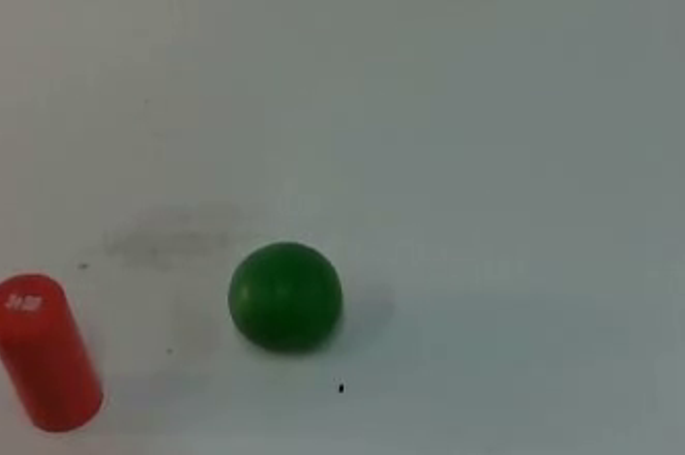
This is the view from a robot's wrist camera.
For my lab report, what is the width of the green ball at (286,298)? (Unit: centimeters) 4.3
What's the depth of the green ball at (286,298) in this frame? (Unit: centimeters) 47.3
